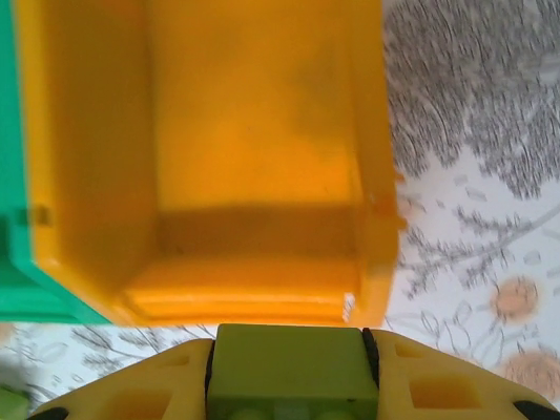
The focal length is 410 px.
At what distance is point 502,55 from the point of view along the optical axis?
182 millimetres

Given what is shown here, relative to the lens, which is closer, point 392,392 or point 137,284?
point 392,392

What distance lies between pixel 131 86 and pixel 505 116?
0.170 meters

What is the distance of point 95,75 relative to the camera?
15.5cm

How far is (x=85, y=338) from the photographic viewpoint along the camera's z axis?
0.233 metres

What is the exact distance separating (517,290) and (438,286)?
3.5cm

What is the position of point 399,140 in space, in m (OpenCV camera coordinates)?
(0.057, -0.033, 0.193)

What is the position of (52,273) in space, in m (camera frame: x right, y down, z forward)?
(-0.080, 0.022, 0.143)

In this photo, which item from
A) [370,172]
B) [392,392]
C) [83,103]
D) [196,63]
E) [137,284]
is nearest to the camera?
[392,392]

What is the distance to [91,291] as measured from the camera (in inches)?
6.20

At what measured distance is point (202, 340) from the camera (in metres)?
0.089

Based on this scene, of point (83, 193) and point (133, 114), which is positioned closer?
point (83, 193)

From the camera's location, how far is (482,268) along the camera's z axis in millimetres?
192

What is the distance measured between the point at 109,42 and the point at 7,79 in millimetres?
97

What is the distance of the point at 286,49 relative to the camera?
0.195 meters

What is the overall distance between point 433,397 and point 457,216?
0.137 m

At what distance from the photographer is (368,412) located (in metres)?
0.066
